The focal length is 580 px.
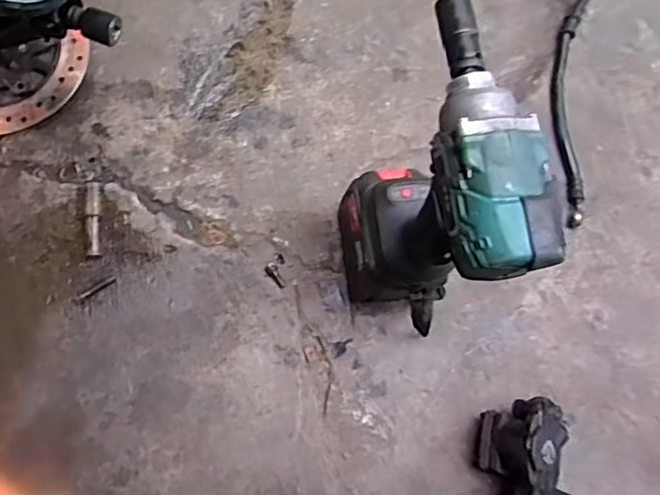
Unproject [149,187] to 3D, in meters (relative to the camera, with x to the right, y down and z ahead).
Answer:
(-0.202, -0.067, 0.611)

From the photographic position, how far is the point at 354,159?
65.4 centimetres

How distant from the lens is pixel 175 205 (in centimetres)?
61.2

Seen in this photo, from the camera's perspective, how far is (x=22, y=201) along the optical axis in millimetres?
575

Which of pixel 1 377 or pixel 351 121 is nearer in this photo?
pixel 1 377

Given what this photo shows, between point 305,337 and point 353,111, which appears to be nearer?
point 305,337

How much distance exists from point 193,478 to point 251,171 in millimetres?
318

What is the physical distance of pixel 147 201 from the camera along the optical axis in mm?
606

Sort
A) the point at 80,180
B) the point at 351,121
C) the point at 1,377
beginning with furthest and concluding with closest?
the point at 351,121, the point at 80,180, the point at 1,377

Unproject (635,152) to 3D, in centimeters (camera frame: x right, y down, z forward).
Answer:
(33.1, -10.9, 70.9)

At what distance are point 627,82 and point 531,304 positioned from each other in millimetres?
296

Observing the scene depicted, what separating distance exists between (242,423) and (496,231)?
0.331m

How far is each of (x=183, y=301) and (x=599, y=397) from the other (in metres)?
0.420

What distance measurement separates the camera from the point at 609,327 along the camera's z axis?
64.4 centimetres

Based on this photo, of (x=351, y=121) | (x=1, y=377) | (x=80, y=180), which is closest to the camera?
(x=1, y=377)

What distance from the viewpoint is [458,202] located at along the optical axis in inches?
14.34

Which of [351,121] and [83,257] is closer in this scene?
[83,257]

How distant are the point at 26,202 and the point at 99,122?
0.398 ft

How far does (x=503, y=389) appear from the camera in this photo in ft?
2.020

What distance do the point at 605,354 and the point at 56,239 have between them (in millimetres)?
568

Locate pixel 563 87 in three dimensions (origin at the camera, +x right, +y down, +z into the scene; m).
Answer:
(0.258, -0.185, 0.705)

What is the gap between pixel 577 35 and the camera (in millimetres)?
720

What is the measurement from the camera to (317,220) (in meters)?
0.631
